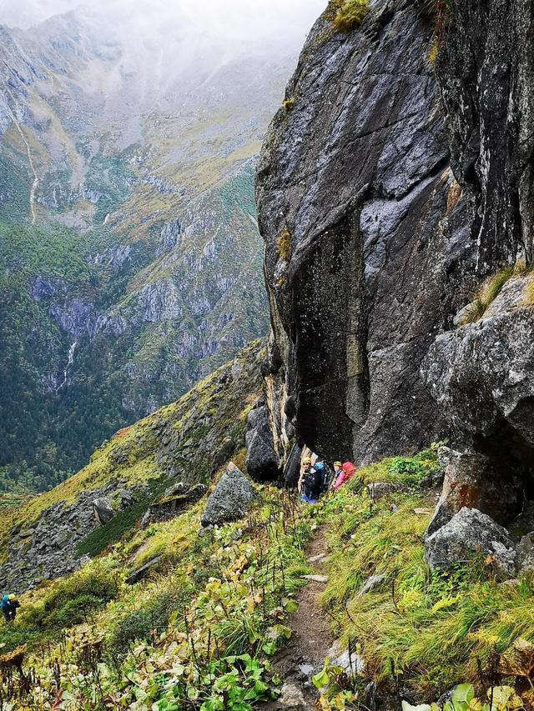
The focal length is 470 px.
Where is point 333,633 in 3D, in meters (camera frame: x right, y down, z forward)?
(0.80, 3.35, 5.61)

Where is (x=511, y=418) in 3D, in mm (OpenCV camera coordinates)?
(2909, 753, 5555)

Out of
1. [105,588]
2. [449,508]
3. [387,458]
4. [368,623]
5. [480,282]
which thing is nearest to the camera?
[368,623]

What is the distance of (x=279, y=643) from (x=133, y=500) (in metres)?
59.6

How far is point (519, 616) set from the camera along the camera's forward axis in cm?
400

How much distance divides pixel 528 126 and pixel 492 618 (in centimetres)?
579

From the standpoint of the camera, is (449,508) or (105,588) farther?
(105,588)

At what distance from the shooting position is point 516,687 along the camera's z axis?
11.0 ft

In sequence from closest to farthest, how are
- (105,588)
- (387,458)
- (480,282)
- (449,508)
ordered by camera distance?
1. (449,508)
2. (480,282)
3. (387,458)
4. (105,588)

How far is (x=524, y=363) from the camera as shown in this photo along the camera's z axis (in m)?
5.32

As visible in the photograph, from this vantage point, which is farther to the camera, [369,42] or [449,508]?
[369,42]

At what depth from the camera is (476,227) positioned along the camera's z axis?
857 cm

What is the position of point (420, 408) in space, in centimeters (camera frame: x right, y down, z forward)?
(446, 152, 1355)

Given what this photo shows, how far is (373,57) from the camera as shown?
631 inches

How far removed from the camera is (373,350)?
50.0 feet

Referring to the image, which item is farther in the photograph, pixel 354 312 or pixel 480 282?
pixel 354 312

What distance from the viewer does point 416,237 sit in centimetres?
1423

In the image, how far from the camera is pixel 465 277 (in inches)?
388

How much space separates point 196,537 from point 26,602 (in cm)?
1844

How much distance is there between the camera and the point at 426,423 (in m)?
13.3

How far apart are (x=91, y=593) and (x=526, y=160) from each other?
72.7 ft

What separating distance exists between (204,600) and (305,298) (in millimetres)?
11206

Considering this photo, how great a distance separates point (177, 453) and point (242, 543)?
2307 inches
